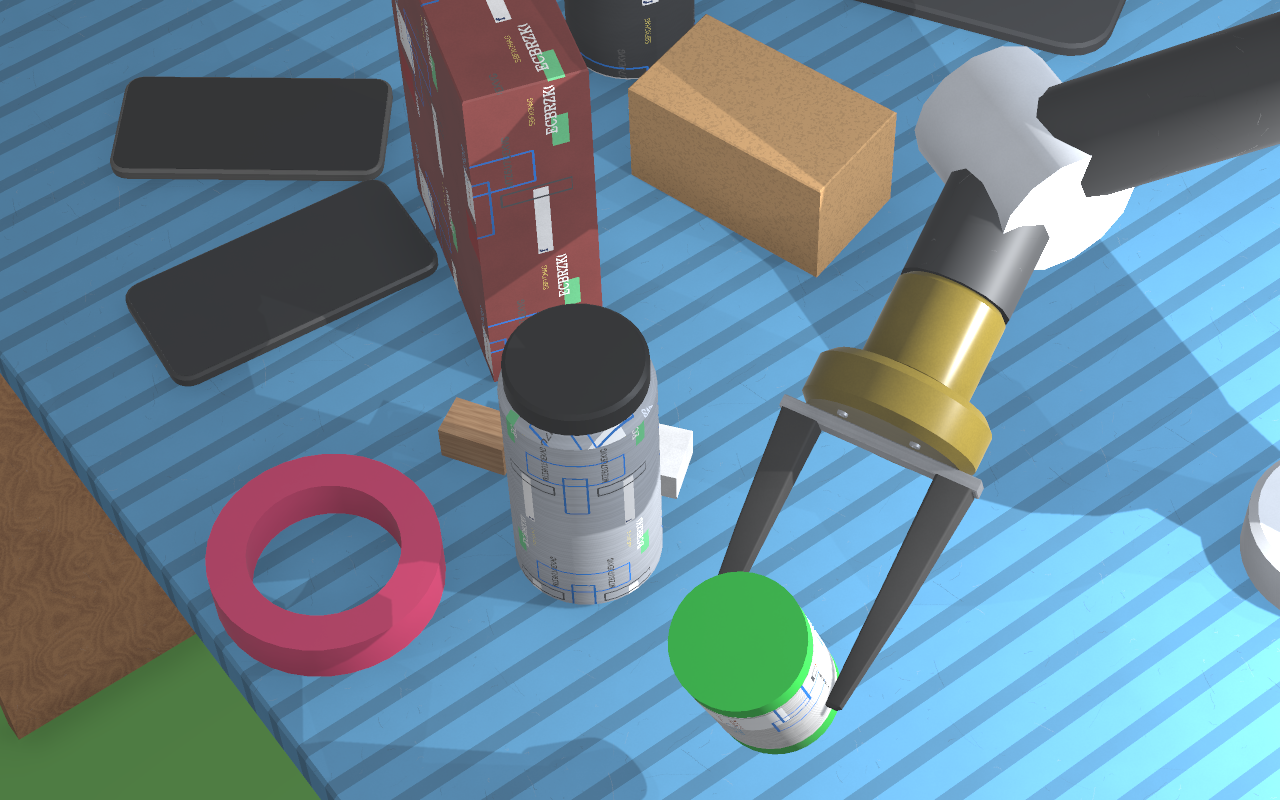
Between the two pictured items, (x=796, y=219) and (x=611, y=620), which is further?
(x=796, y=219)

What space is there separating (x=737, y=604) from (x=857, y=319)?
375 millimetres

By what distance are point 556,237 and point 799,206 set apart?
0.482 feet

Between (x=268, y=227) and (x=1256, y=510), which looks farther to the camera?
(x=268, y=227)

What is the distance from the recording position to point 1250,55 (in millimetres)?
1053

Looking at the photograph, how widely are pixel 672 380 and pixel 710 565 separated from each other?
0.383 feet

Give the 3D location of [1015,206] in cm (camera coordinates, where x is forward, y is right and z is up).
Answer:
(110.0, 15.9, 8.2)

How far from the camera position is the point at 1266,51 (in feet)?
3.44

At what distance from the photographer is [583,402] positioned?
3.787 ft

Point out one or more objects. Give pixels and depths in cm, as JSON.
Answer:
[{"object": "phone", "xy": [280, 282], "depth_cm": 139.0}]

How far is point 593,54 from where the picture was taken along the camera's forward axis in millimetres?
1473

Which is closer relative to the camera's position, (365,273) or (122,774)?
(365,273)

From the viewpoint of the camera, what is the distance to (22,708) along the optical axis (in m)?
2.28

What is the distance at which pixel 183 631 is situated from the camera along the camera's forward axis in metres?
2.35

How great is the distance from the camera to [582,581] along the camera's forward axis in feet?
4.10

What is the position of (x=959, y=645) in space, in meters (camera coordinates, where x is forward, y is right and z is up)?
(1.253, 0.154, -0.118)

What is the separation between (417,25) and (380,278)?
0.587ft

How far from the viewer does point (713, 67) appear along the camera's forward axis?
4.570 feet
